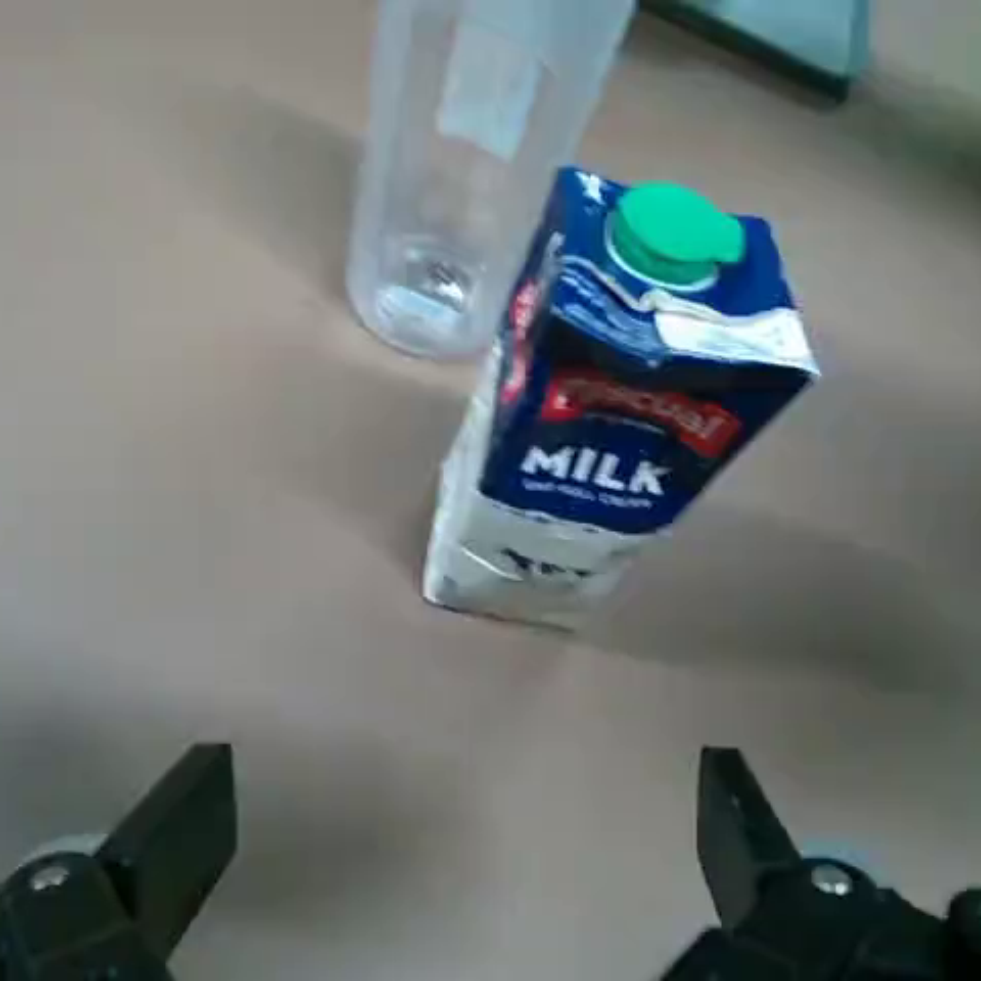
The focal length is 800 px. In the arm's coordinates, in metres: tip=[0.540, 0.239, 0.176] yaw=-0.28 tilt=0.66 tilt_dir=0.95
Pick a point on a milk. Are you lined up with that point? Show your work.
Milk: at (624, 399)
Going straight down, the gripper lands at: (387, 838)
Offset right in the image ≈ 0.039 m
Offset up in the image ≈ 0.095 m
Image right, in the arm's axes = (cos(yaw), sin(yaw)) = (cos(-0.28), sin(-0.28)) = (0.961, -0.276)
Image up, in the arm's axes = (-sin(yaw), cos(yaw)) = (0.276, 0.961)
Move = offset right × image right + offset up × image up = 0.039 × (0.961, -0.276) + 0.095 × (0.276, 0.961) = (0.064, 0.081) m
New position = tip + move = (0.540, 0.239) + (0.064, 0.081) = (0.604, 0.320) m
Length of the move = √(0.064² + 0.081²) = 0.103 m
Lined up (within 0.02 m)? 0.103 ≥ 0.02, so no
